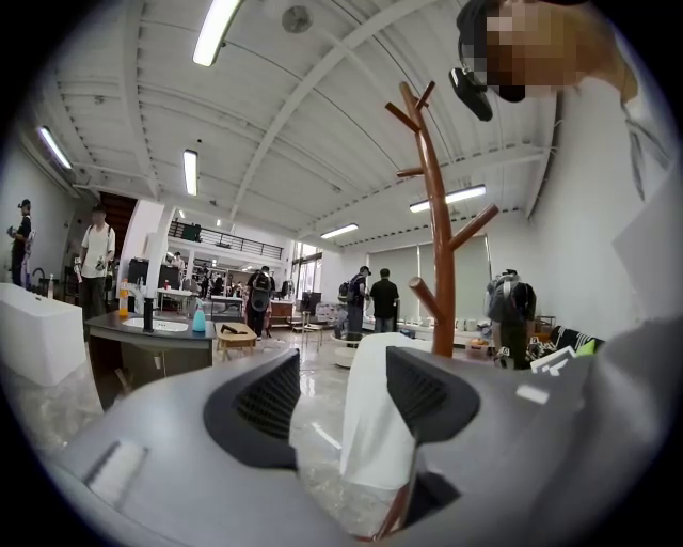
the camera and the point at (403,261) less than 20 feet apart?
A: No
B: Yes
Answer: B
the camera and the point at (419,235) less than 7 feet apart?
A: No
B: Yes
Answer: A
the camera and the point at (335,330) less than 20 feet apart?
A: No
B: Yes
Answer: B
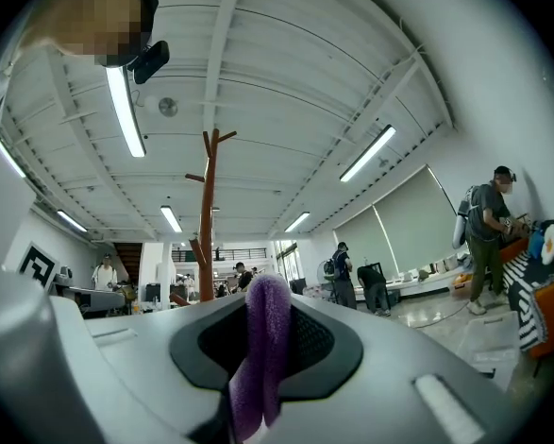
the camera and the point at (254,211) less than 20 feet apart?
A: Yes
B: No
Answer: A
the camera and the point at (227,197) less than 6 feet apart?
A: Yes
B: No
Answer: B
the camera and the point at (358,219) less than 7.8 feet apart?
A: Yes
B: No
Answer: B
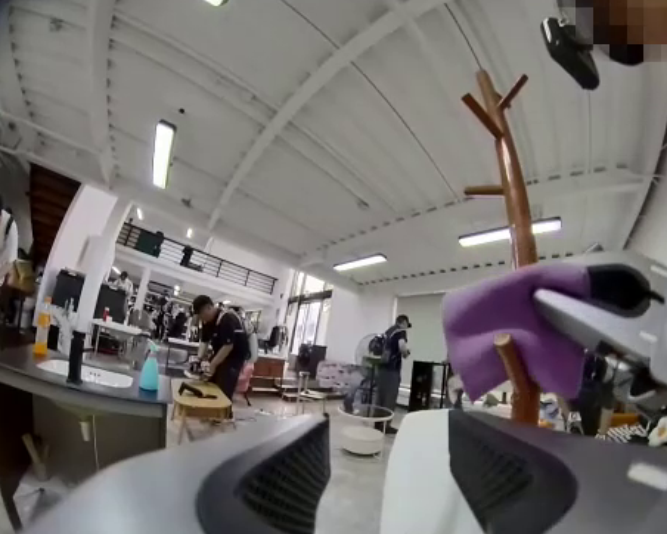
the camera and the point at (405,224) less than 4 feet apart?
A: No
B: Yes
Answer: A
the camera and the point at (480,251) less than 20 feet apart?
A: No
B: Yes
Answer: B
the camera and the point at (303,317) less than 40 feet apart?
A: No
B: Yes
Answer: B
